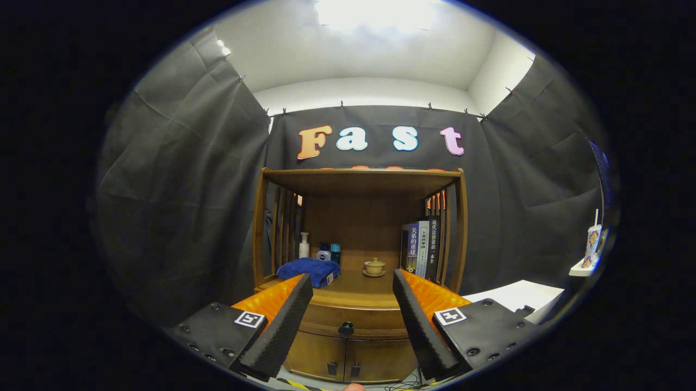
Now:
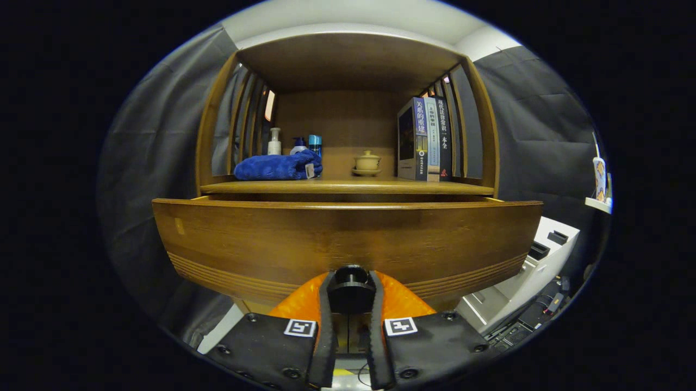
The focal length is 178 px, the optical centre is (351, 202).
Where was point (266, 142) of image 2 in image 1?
[298, 242]
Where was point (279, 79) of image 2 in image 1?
[304, 189]
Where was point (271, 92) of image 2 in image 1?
[299, 197]
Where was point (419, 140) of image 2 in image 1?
[410, 261]
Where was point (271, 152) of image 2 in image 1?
[301, 252]
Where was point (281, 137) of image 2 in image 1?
[309, 239]
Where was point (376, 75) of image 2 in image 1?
[385, 191]
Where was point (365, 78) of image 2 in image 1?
[376, 192]
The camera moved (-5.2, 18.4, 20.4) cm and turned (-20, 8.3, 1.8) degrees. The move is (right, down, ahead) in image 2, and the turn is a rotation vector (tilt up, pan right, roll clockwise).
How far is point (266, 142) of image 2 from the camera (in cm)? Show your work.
Match in image 1: (298, 242)
Lens distortion: too large to triangulate
Depth ~ 52.9 cm
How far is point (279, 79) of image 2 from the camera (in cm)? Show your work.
Match in image 1: (304, 189)
Lens distortion: too large to triangulate
Depth ~ 40.6 cm
